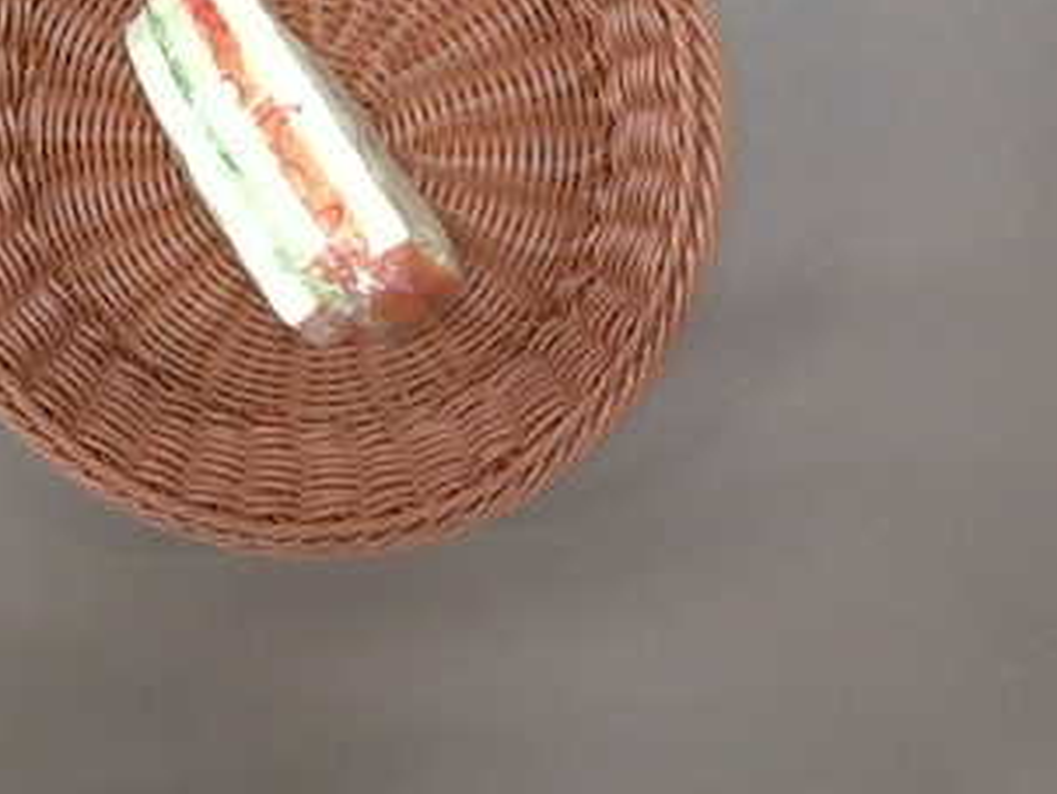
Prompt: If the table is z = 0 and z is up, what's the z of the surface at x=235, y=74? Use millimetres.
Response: 74 mm.

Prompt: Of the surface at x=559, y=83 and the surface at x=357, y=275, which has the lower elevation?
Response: The surface at x=559, y=83.

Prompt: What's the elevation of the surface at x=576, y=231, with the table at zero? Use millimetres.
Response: 16 mm.

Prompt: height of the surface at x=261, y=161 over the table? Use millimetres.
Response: 98 mm.

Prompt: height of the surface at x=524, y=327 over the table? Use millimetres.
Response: 16 mm.

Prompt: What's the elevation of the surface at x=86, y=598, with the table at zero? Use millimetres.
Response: 0 mm.

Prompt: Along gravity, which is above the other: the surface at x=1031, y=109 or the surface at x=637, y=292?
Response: The surface at x=637, y=292.

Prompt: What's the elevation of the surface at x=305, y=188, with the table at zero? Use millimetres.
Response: 111 mm.

